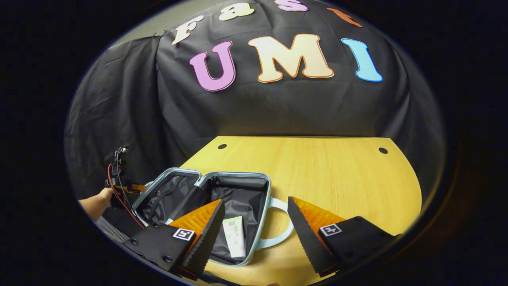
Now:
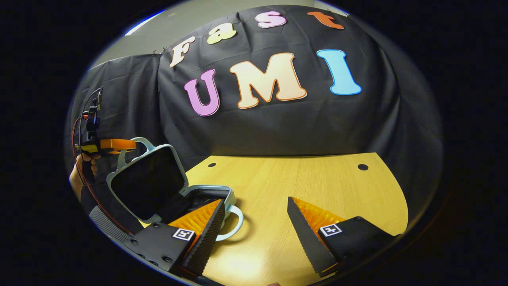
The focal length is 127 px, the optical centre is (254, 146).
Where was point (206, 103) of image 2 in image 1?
[217, 77]
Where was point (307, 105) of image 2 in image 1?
[333, 85]
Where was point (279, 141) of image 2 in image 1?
[301, 120]
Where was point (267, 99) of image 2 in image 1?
[293, 74]
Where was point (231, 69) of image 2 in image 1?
[251, 42]
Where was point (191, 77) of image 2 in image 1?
[198, 51]
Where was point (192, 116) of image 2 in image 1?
[197, 93]
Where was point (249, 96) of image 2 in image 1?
[271, 70]
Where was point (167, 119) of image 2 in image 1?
[166, 98]
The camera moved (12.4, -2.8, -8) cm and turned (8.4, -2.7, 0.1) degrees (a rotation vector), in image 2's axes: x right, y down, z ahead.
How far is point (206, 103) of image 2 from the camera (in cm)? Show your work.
In image 1: (217, 77)
Lens distortion: too large to triangulate
Depth by eye ≈ 67.8 cm
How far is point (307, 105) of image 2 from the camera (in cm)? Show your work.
In image 1: (333, 85)
Lens distortion: too large to triangulate
Depth by eye ≈ 53.1 cm
